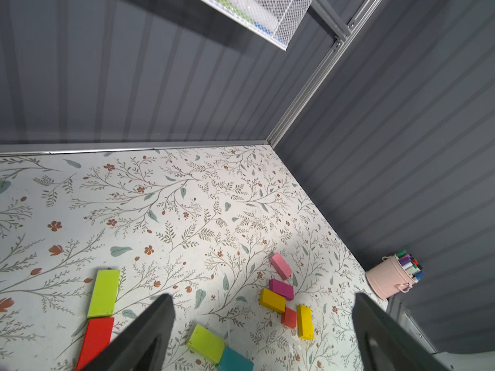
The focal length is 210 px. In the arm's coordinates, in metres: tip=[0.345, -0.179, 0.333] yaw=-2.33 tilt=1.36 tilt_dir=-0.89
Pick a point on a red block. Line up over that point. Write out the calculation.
Red block: pixel (100, 327)
Spot straight below the gripper: below the image
Error right in the image ~ -0.070 m
Error up in the image ~ 0.053 m
Image right, in the arm's axes = (cos(yaw), sin(yaw)) = (cos(-2.33), sin(-2.33)) = (-0.688, -0.725)
Image up, in the arm's axes = (-sin(yaw), cos(yaw)) = (0.725, -0.688)
Move = error right * image right + error up * image up = -0.070 * (-0.688, -0.725) + 0.053 * (0.725, -0.688) = (0.087, 0.014) m
Goal = tip + move = (0.345, -0.179) + (0.087, 0.014) = (0.432, -0.165) m
Distance to move = sqrt(0.087**2 + 0.014**2) = 0.088 m
Lined up to begin with (within 0.02 m)? 0.088 >= 0.02, so no
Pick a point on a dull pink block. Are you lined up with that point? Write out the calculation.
Dull pink block: pixel (277, 262)
Spot straight below the gripper: below the image
Error right in the image ~ 0.230 m
Error up in the image ~ 0.235 m
Image right, in the arm's axes = (cos(yaw), sin(yaw)) = (cos(-2.33), sin(-2.33)) = (-0.688, -0.725)
Image up, in the arm's axes = (-sin(yaw), cos(yaw)) = (0.725, -0.688)
Move = error right * image right + error up * image up = 0.230 * (-0.688, -0.725) + 0.235 * (0.725, -0.688) = (0.012, -0.328) m
Goal = tip + move = (0.345, -0.179) + (0.012, -0.328) = (0.357, -0.507) m
Distance to move = sqrt(0.012**2 + (-0.328)**2) = 0.328 m
Lined up (within 0.02 m)? 0.328 >= 0.02, so no
